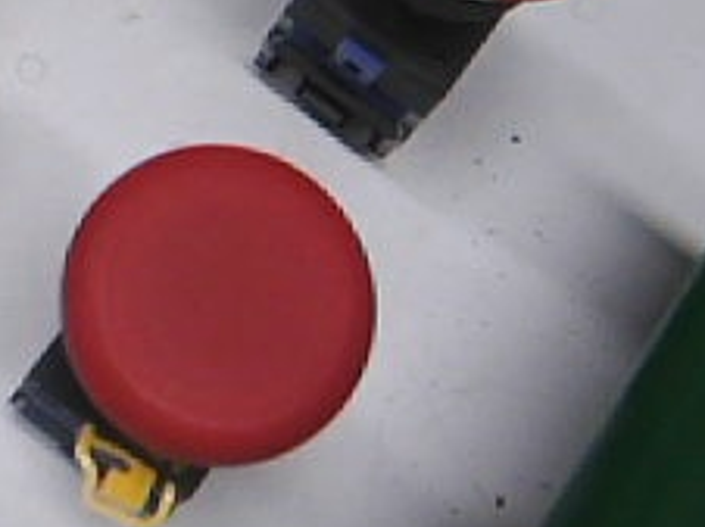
[request] Is the red button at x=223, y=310 too wide for fingers limited to a 5 centimeters opening?
[reply] no
[request] In which horizontal direction must the red button be translated to be centred in the frame?
[reply] right
